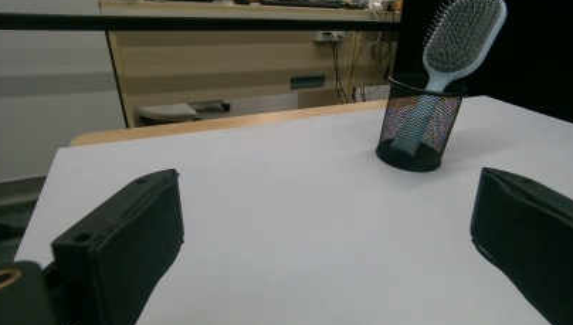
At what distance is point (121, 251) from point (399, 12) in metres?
1.80

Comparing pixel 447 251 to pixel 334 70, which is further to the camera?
pixel 334 70

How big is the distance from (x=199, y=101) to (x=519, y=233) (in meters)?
1.50

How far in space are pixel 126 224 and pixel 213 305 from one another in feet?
0.52

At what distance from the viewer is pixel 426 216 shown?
0.955 ft

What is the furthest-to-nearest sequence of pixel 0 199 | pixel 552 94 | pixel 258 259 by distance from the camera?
pixel 0 199 → pixel 552 94 → pixel 258 259

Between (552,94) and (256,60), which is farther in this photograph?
(256,60)

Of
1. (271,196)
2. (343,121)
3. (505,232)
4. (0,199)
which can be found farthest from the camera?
(0,199)

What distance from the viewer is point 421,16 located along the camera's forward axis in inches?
53.77

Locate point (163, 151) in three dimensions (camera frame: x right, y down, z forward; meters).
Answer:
(-0.153, -0.014, 0.386)

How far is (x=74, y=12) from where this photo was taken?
1.08 meters

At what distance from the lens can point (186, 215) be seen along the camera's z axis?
0.915 ft

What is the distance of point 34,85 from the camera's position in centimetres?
113.9

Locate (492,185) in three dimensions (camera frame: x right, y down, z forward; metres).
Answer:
(0.056, 0.006, 0.082)

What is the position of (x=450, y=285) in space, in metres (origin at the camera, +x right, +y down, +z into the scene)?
(0.119, 0.090, 0.220)

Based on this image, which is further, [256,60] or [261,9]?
[256,60]

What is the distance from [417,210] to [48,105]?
1.39 meters

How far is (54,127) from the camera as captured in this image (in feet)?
4.02

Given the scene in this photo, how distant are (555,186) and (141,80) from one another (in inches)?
54.76

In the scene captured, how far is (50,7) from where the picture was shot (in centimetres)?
105.0

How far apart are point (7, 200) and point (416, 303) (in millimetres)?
1600

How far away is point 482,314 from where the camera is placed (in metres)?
0.20

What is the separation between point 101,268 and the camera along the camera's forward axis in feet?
0.19
